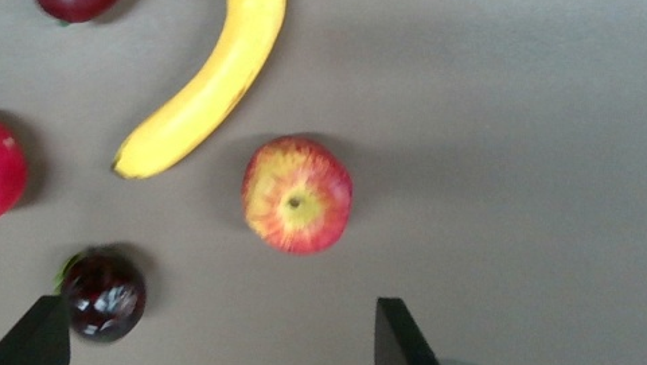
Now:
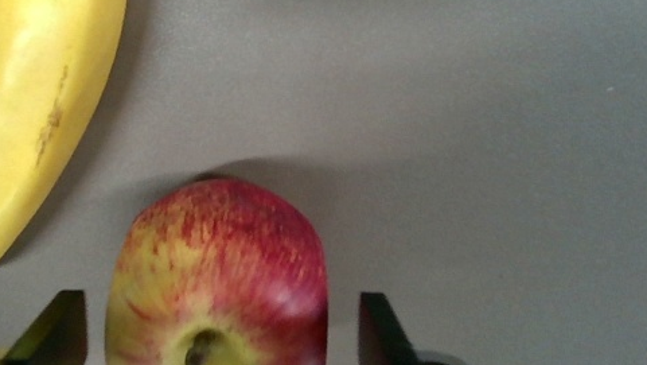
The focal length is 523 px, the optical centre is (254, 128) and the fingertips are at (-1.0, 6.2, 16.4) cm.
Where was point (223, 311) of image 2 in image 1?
[311, 183]
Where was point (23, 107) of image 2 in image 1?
[228, 84]
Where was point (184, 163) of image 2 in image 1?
[278, 129]
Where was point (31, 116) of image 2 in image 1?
[231, 89]
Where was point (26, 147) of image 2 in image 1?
[223, 103]
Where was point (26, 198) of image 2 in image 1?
[211, 129]
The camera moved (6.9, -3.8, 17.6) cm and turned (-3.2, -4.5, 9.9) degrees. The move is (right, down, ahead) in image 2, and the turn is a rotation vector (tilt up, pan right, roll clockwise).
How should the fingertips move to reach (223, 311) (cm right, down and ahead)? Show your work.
Match in image 1: (311, 183)
Lens distortion: small
Without the rotation = (311, 183) rotated by (3.2, 4.5, -9.9) degrees = (359, 140)
Parallax in y = 140 − 311 = -171 px
Pixels from centre = 140 − 128 = 12 px
Depth = (focal length × move down − pixels from centre × move ahead) / parallax = (523 × (-3.8) − 12 × 17.6) / (-171) = (-1987.4 − 211.2) / (-171) = -2198.6 / (-171) = 12.9 cm
Right of the camera = (x − centre x) × depth / focal length = (223 − 254) × 12.9 / 523 = -0.8 cm
Down from the camera = (y − centre y) × depth / focal length = (311 − 128) × 12.9 / 523 = 4.5 cm
Offset = (right, down, depth) − fingertips = (-0.8, 4.5, 12.9) − (-1.0, 6.2, 16.4) = (0.2, -1.7, -3.5) cm
Would closing now pinch that exact spot? no
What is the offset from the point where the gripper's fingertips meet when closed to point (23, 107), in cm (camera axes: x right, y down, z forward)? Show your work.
Match in image 1: (228, 84)
Lens distortion: small
Without the rotation = (228, 84) rotated by (3.2, 4.5, -9.9) degrees = (259, 56)
Parallax in x = 259 − 23 = 236 px
Pixels from centre = 259 − 254 = 5 px
Depth = (focal length × move right − pixels from centre × move ahead) / parallax = (523 × 6.9 − 5 × 17.6) / 236 = (3608.7 − 88) / 236 = 3520.7 / 236 = 14.9 cm
Right of the camera = (x − centre x) × depth / focal length = (23 − 254) × 14.9 / 523 = -6.6 cm
Down from the camera = (y − centre y) × depth / focal length = (107 − 128) × 14.9 / 523 = -0.6 cm
Offset = (right, down, depth) − fingertips = (-6.6, -0.6, 14.9) − (-1.0, 6.2, 16.4) = (-5.6, -6.8, -1.5) cm
Would closing now pinch that exact spot? no
